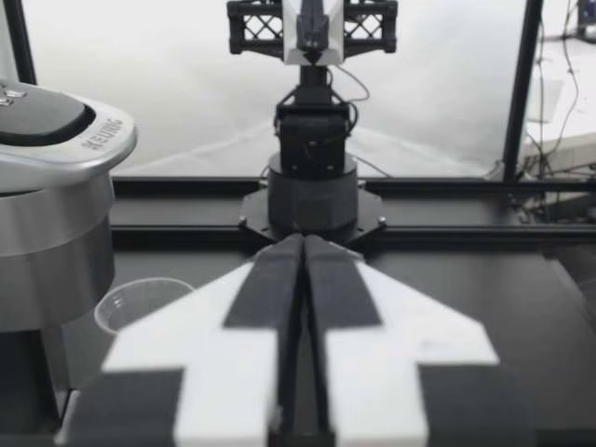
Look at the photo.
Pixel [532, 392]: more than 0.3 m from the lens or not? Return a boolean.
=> true
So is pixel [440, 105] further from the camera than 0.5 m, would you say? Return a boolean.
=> true
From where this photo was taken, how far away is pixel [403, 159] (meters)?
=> 1.001 m.
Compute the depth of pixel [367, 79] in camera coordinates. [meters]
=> 0.953 m from the camera.
